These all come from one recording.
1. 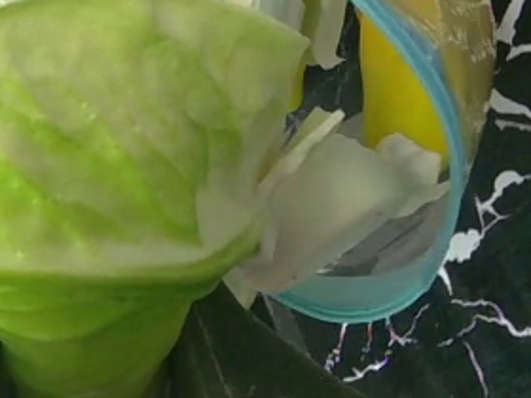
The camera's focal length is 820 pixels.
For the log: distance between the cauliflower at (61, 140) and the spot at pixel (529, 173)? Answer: 19.8 centimeters
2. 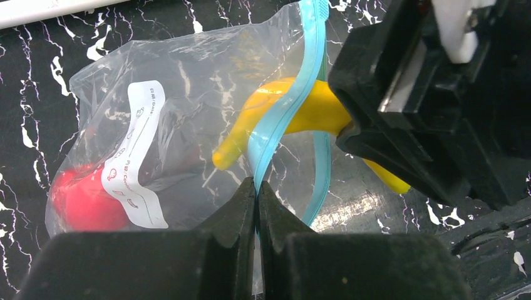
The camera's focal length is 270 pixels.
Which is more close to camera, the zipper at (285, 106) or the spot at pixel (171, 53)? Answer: the zipper at (285, 106)
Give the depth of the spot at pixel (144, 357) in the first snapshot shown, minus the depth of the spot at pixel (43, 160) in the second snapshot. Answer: -21.5 centimeters
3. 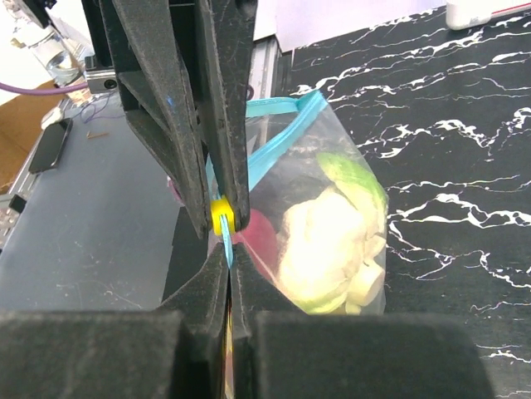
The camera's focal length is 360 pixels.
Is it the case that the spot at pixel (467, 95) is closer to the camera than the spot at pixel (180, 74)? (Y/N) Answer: N
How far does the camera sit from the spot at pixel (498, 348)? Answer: 31.1 centimeters
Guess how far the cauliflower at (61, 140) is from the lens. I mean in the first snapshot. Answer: 7.8 centimeters
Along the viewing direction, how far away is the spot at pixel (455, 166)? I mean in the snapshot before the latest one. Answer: 11.4 centimeters
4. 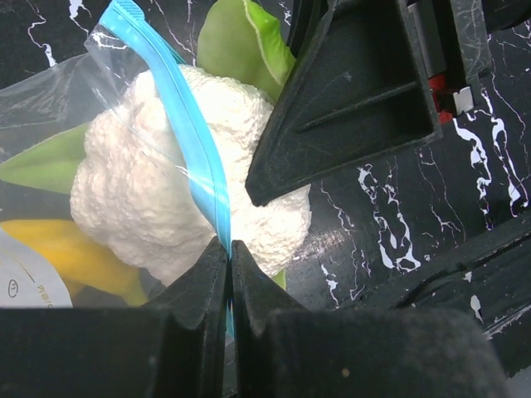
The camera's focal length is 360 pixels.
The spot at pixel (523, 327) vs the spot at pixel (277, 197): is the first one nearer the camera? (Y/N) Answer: N
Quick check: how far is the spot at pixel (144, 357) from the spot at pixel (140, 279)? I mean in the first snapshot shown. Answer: 1.9 centimeters
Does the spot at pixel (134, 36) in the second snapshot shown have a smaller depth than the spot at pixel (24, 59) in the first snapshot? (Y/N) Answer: N
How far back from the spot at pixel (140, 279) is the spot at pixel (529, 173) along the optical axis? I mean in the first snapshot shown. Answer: 16.9 centimeters
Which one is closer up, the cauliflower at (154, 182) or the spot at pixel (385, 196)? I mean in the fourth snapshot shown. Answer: the cauliflower at (154, 182)
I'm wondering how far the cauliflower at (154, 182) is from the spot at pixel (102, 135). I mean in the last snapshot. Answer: 3.6 centimeters
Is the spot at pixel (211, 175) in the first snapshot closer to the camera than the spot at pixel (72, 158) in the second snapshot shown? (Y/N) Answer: Y
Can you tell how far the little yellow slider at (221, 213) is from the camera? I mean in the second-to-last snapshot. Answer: 13.0 centimeters
